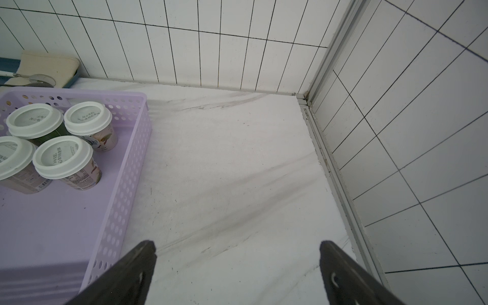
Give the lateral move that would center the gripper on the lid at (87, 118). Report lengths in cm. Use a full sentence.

The off-center distance of the lid at (87, 118) from the gripper centerline is 28 cm to the left.

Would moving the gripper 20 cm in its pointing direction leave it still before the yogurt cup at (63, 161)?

no

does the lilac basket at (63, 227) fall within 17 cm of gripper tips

no

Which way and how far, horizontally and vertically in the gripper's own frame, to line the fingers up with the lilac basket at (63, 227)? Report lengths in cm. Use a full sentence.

It's 28 cm to the left and 14 cm down in the gripper's frame.

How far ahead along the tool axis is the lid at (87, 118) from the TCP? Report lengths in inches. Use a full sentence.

The lid at (87, 118) lies ahead of the gripper tips, along the gripper axis, by 10 in.

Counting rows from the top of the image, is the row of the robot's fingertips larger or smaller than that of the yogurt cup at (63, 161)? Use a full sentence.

The row number is larger for the robot's fingertips.

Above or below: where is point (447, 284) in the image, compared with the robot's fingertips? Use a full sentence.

In the image, point (447, 284) is below the robot's fingertips.

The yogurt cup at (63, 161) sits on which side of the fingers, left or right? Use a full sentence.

From the hand's current position, the yogurt cup at (63, 161) is to the left.

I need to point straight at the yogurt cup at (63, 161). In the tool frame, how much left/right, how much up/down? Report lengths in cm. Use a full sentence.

It's 27 cm to the left and 4 cm down in the gripper's frame.

